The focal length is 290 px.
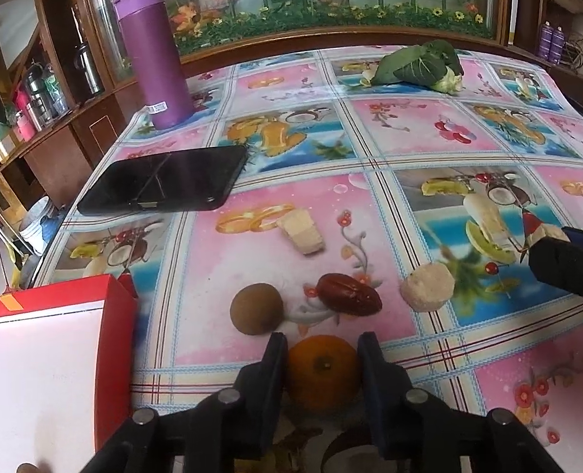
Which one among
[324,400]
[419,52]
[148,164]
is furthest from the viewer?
[419,52]

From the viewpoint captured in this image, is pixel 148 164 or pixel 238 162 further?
pixel 148 164

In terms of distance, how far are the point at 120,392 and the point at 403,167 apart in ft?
0.769

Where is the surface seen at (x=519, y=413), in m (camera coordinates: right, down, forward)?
(0.102, 0.078, 0.081)

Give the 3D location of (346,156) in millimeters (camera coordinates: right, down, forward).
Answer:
(43, -65, 224)

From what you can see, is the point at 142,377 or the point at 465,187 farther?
the point at 465,187

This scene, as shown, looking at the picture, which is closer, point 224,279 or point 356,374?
point 356,374

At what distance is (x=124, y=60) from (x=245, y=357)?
4.713ft

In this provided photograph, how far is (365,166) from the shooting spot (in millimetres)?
212

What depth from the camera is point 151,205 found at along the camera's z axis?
21.1cm

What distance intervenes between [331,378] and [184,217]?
16.0cm

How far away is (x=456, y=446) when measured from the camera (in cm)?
4.7

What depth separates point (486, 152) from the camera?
0.212 m

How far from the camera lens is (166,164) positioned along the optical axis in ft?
0.801

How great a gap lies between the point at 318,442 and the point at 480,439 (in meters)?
0.068

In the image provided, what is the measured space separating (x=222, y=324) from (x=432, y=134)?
24.0 centimetres

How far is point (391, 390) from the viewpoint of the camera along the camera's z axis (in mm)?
75

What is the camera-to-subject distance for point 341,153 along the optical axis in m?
0.230

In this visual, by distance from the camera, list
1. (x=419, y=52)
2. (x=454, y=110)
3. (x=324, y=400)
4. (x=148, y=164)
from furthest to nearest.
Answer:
1. (x=419, y=52)
2. (x=454, y=110)
3. (x=148, y=164)
4. (x=324, y=400)

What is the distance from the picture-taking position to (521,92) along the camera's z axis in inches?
12.99

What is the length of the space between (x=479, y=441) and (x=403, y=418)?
0.024 m

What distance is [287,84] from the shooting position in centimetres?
37.7

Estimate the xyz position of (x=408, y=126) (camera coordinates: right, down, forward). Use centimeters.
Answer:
(11.0, -11.0, 25.2)
